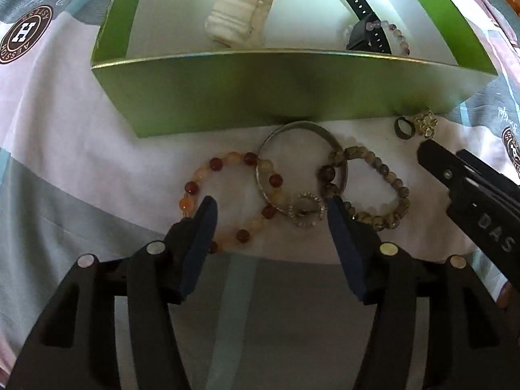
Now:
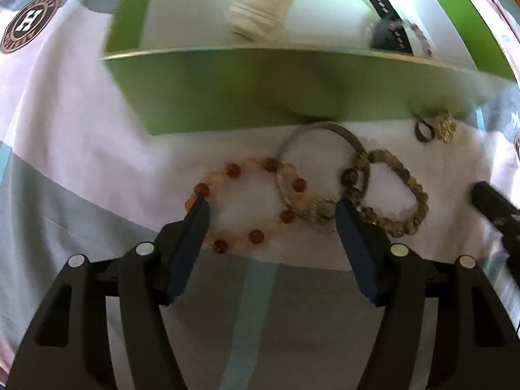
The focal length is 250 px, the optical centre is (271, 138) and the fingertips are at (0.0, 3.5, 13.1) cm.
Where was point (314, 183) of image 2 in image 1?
[291, 179]
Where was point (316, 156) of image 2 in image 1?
[293, 154]
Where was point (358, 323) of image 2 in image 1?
[342, 316]
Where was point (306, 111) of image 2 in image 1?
[284, 112]
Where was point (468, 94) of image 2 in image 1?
[449, 91]
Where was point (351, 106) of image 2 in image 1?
[329, 105]
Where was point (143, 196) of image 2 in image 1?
[132, 195]
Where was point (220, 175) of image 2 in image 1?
[206, 175]
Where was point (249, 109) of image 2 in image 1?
[229, 111]
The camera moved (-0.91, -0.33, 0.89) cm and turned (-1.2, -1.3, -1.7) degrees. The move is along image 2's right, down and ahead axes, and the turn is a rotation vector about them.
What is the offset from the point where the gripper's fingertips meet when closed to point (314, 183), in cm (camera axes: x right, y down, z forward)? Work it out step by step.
In image 1: (291, 179)
Lens distortion: small
Corrected for the turn = (291, 179) rotated by (1.2, 1.3, 1.7) degrees = (295, 174)
Shift in x = 295 - 314 = -19 px
Pixels from centre = 295 - 271 = 24 px
Depth = (focal length * move right - pixels from centre * move ahead) / shift = (250 * (-0.91) - 24 * 0.89) / (-19) = (-227.5 - 21.36) / (-19) = -248.86 / (-19) = 13.1 cm
Right of the camera = (x - centre x) * depth / focal length = (314 - 271) * 13.1 / 250 = 2.3 cm
Down from the camera = (y - centre y) * depth / focal length = (183 - 138) * 13.1 / 250 = 2.4 cm
Offset = (right, down, depth) - fingertips = (2.3, 2.4, 13.1) - (0.0, 3.5, 13.1) = (2.3, -1.1, 0.0) cm
Would closing now pinch that exact spot? maybe
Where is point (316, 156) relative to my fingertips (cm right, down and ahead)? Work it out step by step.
In image 1: (293, 154)
Lens distortion: small
Corrected for the turn = (293, 154) rotated by (1.2, 1.3, 1.7) degrees = (298, 150)
Shift in x = 298 - 316 = -18 px
Pixels from centre = 298 - 271 = 27 px
Depth = (focal length * move right - pixels from centre * move ahead) / shift = (250 * (-0.91) - 27 * 0.89) / (-18) = (-227.5 - 24.03) / (-18) = -251.53 / (-18) = 14.0 cm
Right of the camera = (x - centre x) * depth / focal length = (316 - 271) * 14.0 / 250 = 2.5 cm
Down from the camera = (y - centre y) * depth / focal length = (156 - 138) * 14.0 / 250 = 1.0 cm
Offset = (right, down, depth) - fingertips = (2.5, 1.0, 14.0) - (0.0, 3.5, 13.1) = (2.5, -2.5, 0.9) cm
Would closing now pinch that exact spot? no
